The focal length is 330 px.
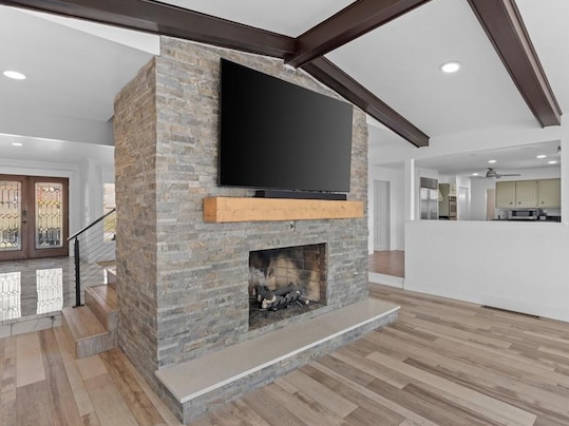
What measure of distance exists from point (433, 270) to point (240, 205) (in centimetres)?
372

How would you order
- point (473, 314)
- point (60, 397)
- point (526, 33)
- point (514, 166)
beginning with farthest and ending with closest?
point (514, 166)
point (473, 314)
point (526, 33)
point (60, 397)

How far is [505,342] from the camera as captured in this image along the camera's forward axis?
335 cm

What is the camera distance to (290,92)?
3.05 m

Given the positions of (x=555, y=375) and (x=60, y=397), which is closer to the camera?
(x=60, y=397)

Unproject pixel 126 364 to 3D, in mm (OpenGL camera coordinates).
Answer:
(-1341, -1279, -2682)

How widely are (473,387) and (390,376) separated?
1.91 ft

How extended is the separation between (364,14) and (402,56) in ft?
2.97

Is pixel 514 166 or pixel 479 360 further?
pixel 514 166

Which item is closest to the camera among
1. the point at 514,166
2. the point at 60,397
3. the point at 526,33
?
the point at 60,397

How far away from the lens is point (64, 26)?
6.55 ft

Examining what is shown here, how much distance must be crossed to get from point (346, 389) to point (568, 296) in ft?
10.7

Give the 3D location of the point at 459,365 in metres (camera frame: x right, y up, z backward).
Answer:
(1.47, -1.29, -2.86)

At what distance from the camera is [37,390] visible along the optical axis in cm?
226

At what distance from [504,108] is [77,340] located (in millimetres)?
5108

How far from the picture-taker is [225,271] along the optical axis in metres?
2.69

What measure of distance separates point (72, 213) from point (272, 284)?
19.8 feet

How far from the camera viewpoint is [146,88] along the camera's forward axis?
2.44 metres

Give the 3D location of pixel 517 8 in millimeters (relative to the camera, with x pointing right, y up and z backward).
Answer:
(1659, 1460, -2449)

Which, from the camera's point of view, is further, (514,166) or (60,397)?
(514,166)

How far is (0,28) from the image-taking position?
6.55 feet

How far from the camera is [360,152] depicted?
13.8 ft

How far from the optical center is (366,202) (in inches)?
173
